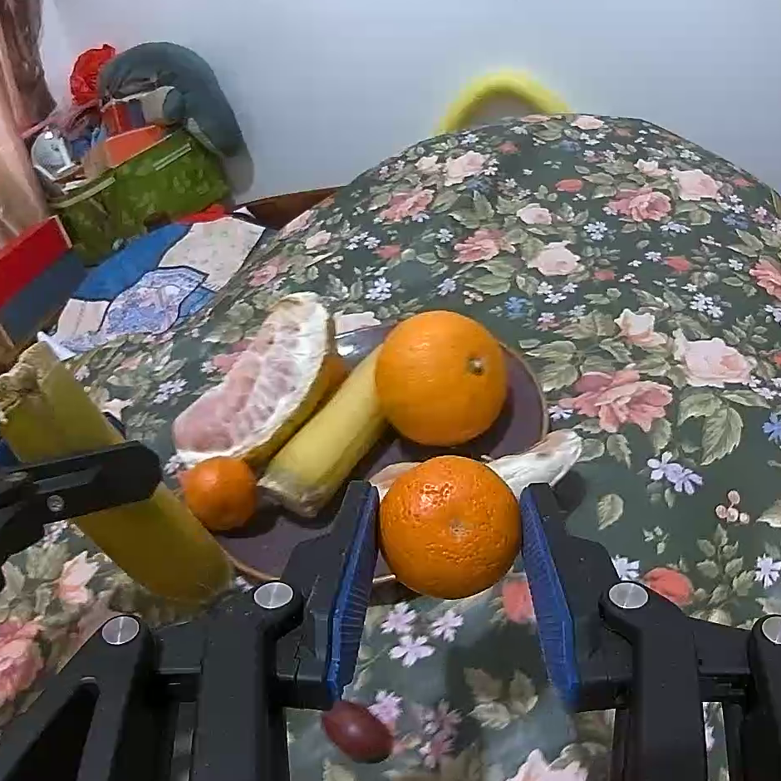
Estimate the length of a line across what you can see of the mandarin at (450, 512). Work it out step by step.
Actual size ≈ 3.3 cm
Edge pixels: (450, 455), (450, 599)
Size in pixels = 599 - 455 = 144 px
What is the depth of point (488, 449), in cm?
25.3
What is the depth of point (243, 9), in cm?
120.5
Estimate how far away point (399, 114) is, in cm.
137.1
